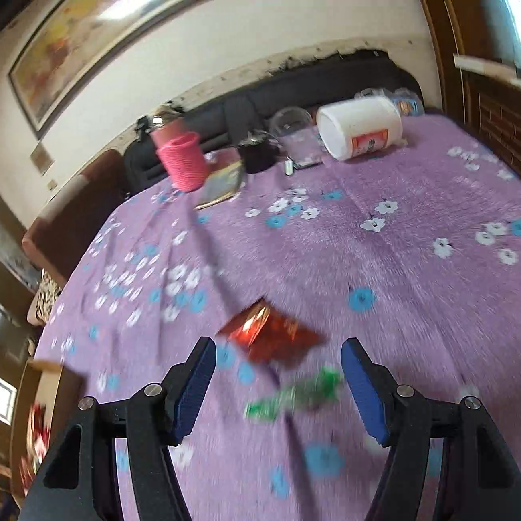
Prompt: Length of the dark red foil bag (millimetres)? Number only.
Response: 63

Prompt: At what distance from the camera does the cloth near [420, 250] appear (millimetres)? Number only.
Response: 195

